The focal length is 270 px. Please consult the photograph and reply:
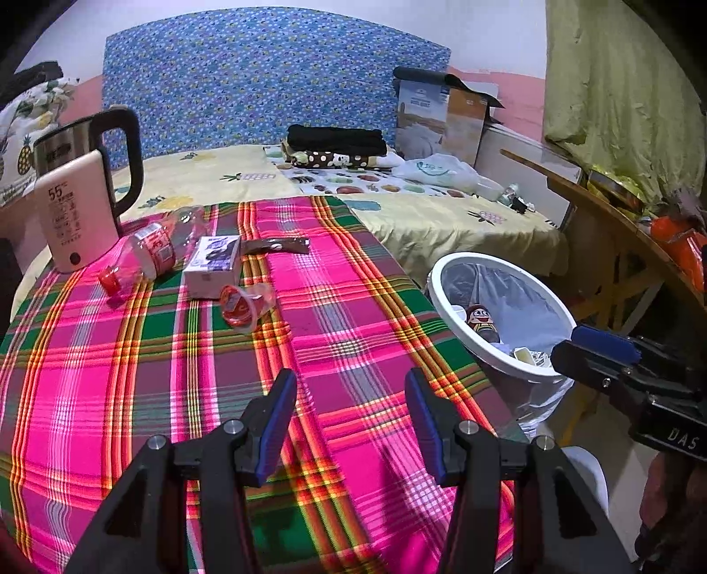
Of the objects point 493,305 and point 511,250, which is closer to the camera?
point 493,305

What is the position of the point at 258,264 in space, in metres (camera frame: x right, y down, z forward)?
(-0.107, -0.047, 0.308)

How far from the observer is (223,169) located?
2.913 feet

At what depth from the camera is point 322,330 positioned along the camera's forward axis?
24.4cm

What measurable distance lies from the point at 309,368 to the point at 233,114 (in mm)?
1384

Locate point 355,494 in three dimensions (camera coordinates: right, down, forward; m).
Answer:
(0.004, 0.118, 0.140)

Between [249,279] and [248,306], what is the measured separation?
0.078 m

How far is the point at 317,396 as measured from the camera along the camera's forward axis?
19.3cm

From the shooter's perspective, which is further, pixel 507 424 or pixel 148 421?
pixel 507 424

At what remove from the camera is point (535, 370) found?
228 mm

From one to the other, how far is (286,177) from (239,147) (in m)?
0.539

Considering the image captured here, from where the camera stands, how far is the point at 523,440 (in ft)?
0.585

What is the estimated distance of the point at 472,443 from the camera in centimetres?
6.8

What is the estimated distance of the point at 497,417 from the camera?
19.4 centimetres

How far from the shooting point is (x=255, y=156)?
105.6 centimetres

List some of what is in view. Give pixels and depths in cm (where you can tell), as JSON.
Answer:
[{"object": "crumpled clear cup", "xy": [245, 305]}, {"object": "bin", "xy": [477, 257], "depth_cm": 40.1}, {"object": "pink electric kettle", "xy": [77, 212]}, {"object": "brown wrapper", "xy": [276, 245], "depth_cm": 32.2}, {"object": "clear plastic bottle", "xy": [155, 252]}, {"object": "pink plaid tablecloth", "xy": [336, 318], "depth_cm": 25.9}]

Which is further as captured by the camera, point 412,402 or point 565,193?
point 565,193

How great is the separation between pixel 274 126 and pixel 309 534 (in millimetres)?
1505
